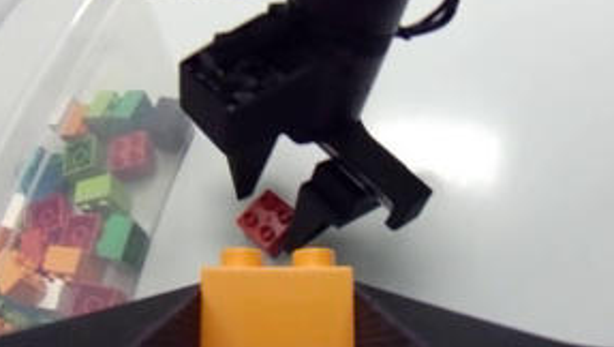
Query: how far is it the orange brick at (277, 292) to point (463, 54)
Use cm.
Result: 33.9
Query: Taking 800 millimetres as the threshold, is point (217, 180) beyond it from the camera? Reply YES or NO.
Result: NO.
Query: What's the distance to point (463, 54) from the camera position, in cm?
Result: 38.1
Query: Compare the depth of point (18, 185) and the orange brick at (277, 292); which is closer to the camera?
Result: orange brick at (277, 292)
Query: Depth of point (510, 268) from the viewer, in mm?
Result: 286
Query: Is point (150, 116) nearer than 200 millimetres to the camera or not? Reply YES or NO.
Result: NO.
